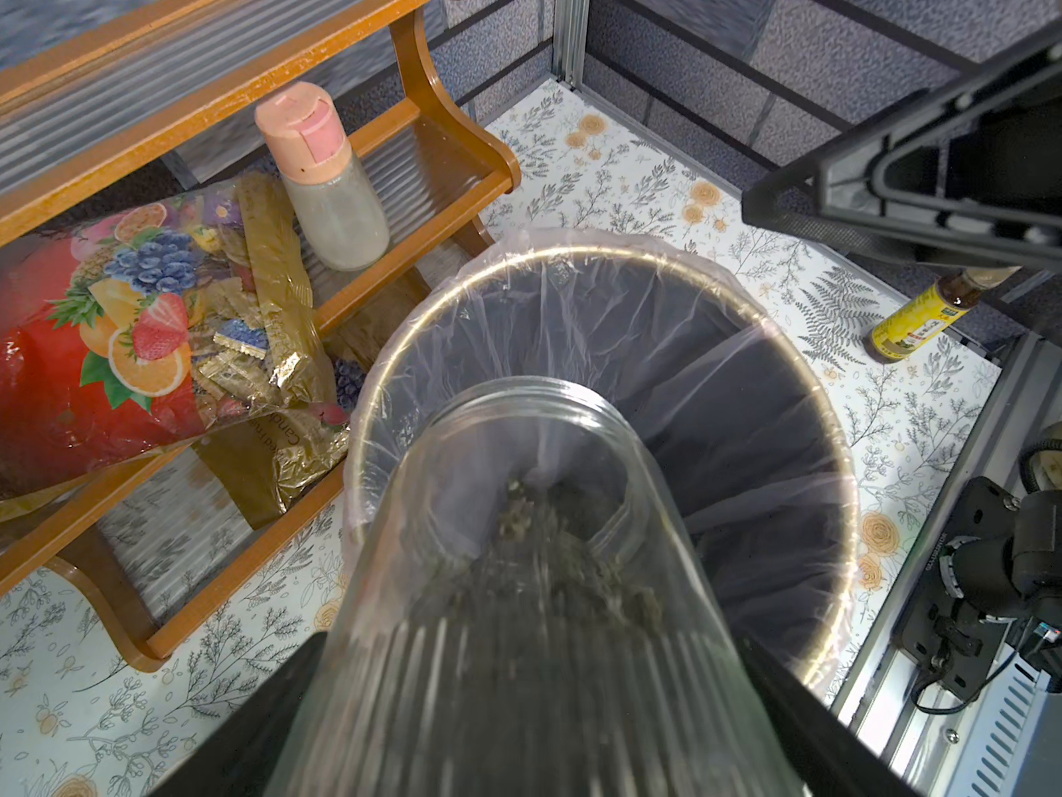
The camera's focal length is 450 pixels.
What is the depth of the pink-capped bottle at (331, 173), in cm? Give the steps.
True size ~ 5.3 cm
Edges: (288, 194), (359, 161)
Size in pixels = sqrt((359 - 288)**2 + (194 - 161)**2) = 78 px
Distance = focal length * true size / size in pixels = 450 * 5.3 / 78 = 30.6 cm
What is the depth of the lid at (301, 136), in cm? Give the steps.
True size ~ 4.6 cm
Edges: (272, 151), (339, 118)
Size in pixels = sqrt((339 - 272)**2 + (151 - 118)**2) = 75 px
Distance = focal length * true size / size in pixels = 450 * 4.6 / 75 = 27.6 cm
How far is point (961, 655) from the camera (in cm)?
39.7
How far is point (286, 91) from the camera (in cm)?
28.1
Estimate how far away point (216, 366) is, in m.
0.287
